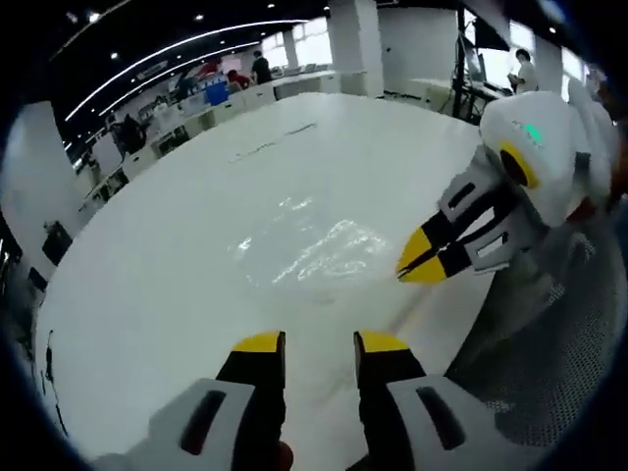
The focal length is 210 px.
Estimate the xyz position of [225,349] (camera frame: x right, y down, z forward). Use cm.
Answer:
(-10.3, 12.6, 18.8)

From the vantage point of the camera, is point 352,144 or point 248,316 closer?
point 248,316

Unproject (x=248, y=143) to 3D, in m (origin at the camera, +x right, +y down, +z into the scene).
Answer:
(-0.215, -0.284, 0.570)

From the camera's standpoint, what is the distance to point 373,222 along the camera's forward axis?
11.07 inches

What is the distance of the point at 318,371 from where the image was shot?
166mm

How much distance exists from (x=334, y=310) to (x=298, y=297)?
42 mm

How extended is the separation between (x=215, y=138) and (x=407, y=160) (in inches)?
28.85

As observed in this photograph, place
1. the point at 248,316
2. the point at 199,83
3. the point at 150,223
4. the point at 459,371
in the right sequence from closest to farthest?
the point at 459,371 → the point at 248,316 → the point at 150,223 → the point at 199,83

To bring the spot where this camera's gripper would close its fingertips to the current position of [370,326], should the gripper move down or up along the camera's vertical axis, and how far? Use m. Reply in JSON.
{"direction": "down", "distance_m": 0.040}

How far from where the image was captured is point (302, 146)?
19.07 inches

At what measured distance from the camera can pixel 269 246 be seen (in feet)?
0.912

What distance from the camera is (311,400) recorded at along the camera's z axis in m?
0.147

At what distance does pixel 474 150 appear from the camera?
407mm

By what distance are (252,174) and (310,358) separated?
14.95 inches

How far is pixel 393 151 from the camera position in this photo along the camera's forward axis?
16.33 inches

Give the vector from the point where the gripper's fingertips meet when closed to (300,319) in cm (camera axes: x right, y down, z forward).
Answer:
(-1.6, 3.7, 8.1)

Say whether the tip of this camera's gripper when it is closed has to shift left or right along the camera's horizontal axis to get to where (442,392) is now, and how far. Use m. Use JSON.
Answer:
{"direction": "right", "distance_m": 0.044}

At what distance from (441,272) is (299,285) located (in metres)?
0.152

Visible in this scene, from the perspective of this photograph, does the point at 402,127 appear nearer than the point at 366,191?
No

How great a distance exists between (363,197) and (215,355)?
0.302m

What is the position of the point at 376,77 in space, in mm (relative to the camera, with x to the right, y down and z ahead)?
(1159, -3187, 3137)

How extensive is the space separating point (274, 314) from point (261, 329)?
0.87 inches

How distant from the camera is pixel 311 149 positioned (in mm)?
462

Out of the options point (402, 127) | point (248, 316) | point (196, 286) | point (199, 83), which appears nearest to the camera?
point (248, 316)

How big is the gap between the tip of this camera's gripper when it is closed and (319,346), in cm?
8.3

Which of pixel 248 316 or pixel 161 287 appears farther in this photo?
pixel 161 287

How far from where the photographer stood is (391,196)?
31.2 centimetres
